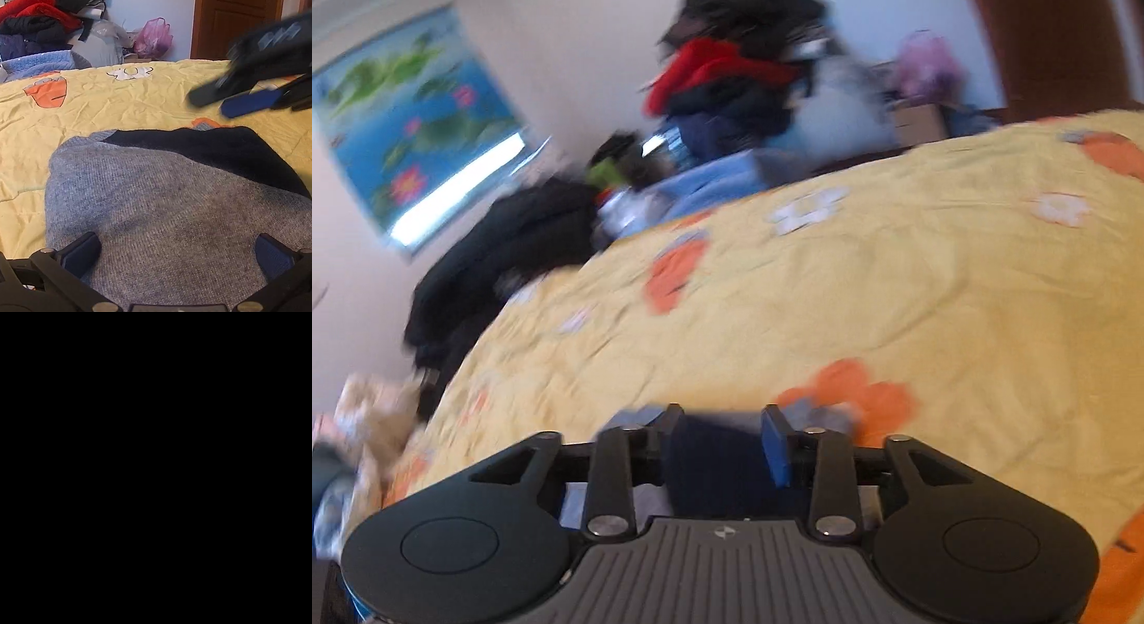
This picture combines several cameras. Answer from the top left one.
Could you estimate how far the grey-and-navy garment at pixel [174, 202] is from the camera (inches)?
7 in
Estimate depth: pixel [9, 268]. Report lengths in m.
0.07 m
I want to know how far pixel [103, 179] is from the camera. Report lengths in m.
0.18 m
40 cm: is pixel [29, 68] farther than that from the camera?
yes
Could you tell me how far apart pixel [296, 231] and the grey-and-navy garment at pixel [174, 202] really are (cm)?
9 cm
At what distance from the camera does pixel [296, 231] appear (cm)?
14 cm
